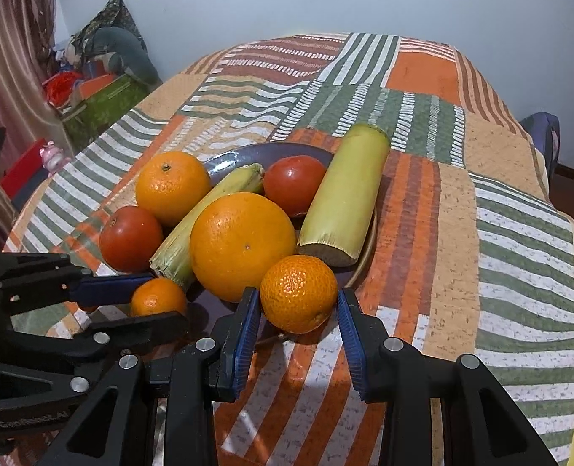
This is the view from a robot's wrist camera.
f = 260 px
**How far does the spot at pixel column 273, row 448 sit from the tabletop near column 515, row 248?**
21.4 cm

**Work out how far the tabletop near column 515, row 248 is from the camera's viewpoint.**
14.5 cm

**What depth would a depth sensor at the camera report for the spot at pixel column 435, row 424?**
9.2 cm

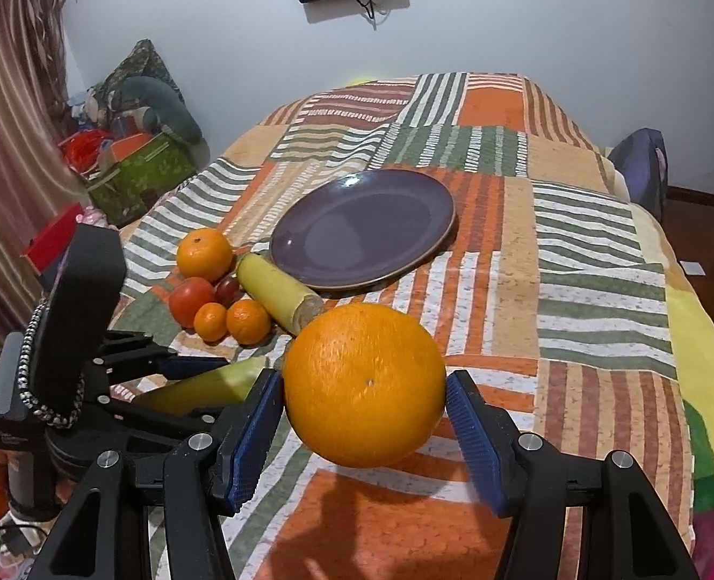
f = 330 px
**How far does the patchwork cloth near column 603, row 241 sit from the spot at pixel column 108, row 419?**
40.5 cm

**Work out how far the spot at pixel column 454, row 505 is from the camera's viewpoint.**
13.8 cm

**What depth would a depth sensor at the camera report for the patchwork cloth near column 603, row 241?**
25.9 cm

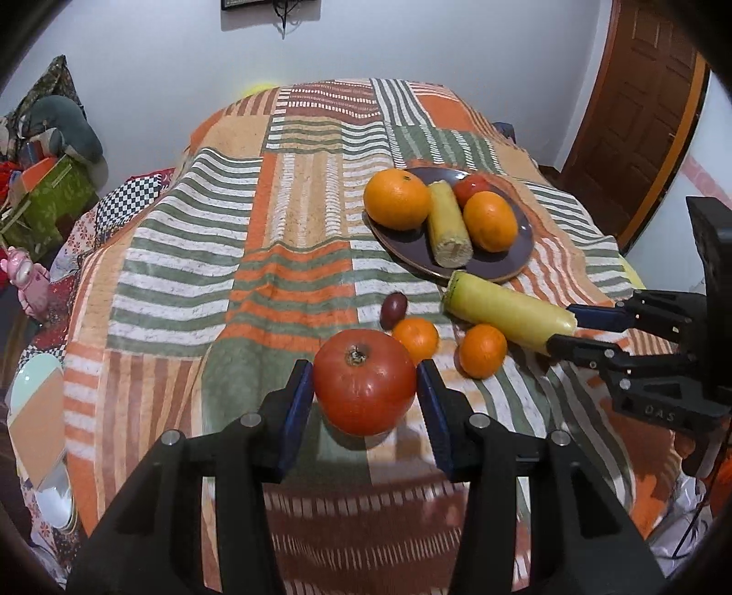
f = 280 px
**How far does the striped patchwork cloth near column 196, row 256 sit from the spot at pixel column 271, row 231?**
8.3 cm

**Work out how far the big red tomato near column 365, row 381 is from the camera's viewpoint.**
10.4 cm

**What depth would a depth sensor at the camera report for the striped patchwork cloth near column 196, row 256?**
23.4 cm

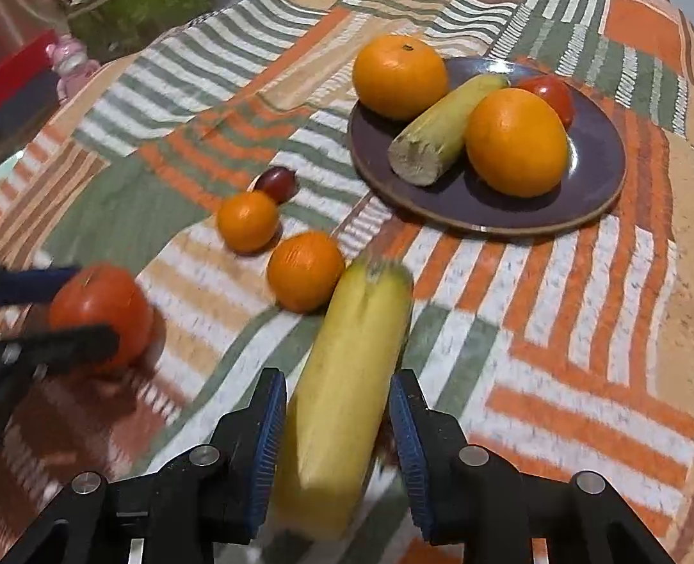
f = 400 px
**How far does the spot at pixel column 495, row 70 sit from the spot at pixel column 632, row 358?**
24.4 cm

**Work out how far the spot at pixel column 123, row 476 is from the camera's viewpoint.**
13.1 cm

**What depth would a depth sensor at the camera report for the spot at pixel column 495, row 70?**
27.7 cm

